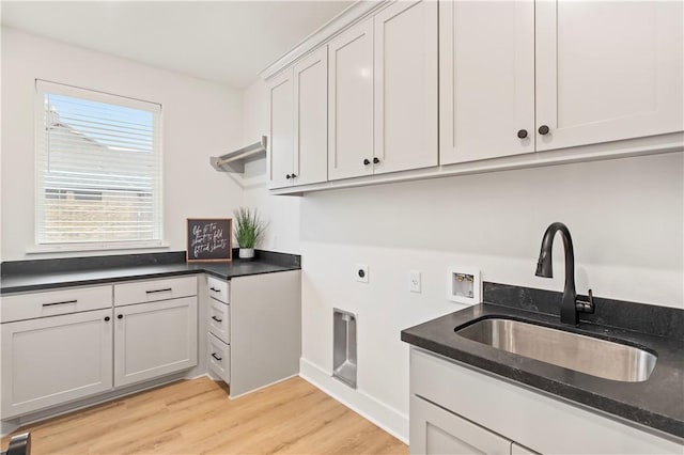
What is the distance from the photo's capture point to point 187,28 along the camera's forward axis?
237 cm

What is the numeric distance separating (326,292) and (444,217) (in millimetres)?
1135

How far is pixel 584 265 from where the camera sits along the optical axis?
134 centimetres

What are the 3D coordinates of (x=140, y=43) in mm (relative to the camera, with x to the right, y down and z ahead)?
(-1512, -1383, 2576)

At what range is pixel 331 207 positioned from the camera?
248 cm

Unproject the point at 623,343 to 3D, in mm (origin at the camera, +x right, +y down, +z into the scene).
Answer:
(924, 381, 1127)

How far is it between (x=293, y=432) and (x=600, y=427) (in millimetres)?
1704

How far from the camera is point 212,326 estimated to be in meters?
2.66

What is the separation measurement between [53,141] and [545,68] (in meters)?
3.18

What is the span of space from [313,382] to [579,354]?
75.4 inches

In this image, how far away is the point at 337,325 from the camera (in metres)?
2.50

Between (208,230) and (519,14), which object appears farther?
(208,230)

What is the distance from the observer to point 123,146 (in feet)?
9.46

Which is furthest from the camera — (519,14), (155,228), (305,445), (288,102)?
(155,228)

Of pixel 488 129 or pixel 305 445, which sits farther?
pixel 305 445

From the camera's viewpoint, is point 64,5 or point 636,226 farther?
point 64,5

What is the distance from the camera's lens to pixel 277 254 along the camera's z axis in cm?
302

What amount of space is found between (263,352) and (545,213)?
2096mm

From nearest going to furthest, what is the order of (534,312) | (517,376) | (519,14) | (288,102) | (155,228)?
(517,376)
(519,14)
(534,312)
(288,102)
(155,228)

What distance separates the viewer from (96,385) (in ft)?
7.46

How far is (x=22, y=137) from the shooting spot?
2443 mm

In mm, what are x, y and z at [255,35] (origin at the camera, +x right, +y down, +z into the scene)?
(-616, -1373, 2457)

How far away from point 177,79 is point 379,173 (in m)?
2.43
